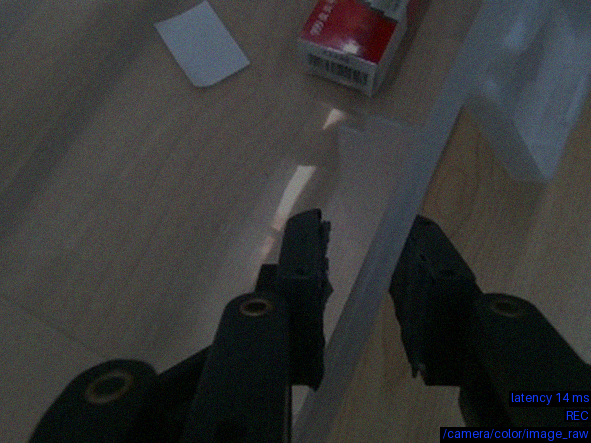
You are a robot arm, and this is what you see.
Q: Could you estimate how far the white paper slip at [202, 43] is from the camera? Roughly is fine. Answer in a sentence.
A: The camera is separated from the white paper slip at [202, 43] by 0.22 m.
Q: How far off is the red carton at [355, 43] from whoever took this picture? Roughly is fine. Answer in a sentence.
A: From the viewpoint of this photo, the red carton at [355, 43] is 0.18 m away.
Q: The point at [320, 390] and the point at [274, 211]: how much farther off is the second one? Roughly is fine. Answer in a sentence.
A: From the camera, the point at [274, 211] is more distant than the point at [320, 390] by 0.10 m.
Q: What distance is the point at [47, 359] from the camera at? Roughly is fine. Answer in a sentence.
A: The camera is separated from the point at [47, 359] by 0.17 m.
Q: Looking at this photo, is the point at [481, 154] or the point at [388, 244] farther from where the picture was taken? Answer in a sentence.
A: Comparing how far the point at [481, 154] and the point at [388, 244] are from the camera, the farther is the point at [481, 154].
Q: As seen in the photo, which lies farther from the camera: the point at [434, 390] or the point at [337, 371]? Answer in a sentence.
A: Seen from the camera, of the point at [434, 390] and the point at [337, 371] the further one is the point at [434, 390].
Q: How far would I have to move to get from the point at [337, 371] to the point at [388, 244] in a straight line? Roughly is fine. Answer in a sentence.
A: The point at [337, 371] and the point at [388, 244] are 0.03 m apart.
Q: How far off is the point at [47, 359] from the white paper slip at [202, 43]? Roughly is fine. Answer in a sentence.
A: distance from the white paper slip at [202, 43] to the point at [47, 359] is roughly 0.17 m
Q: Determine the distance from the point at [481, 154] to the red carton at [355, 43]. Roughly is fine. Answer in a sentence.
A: Measured in 3D, the distance from the point at [481, 154] to the red carton at [355, 43] is 0.08 m.
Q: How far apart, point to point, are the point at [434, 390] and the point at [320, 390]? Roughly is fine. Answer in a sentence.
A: Measured in 3D, the distance from the point at [434, 390] to the point at [320, 390] is 0.09 m.
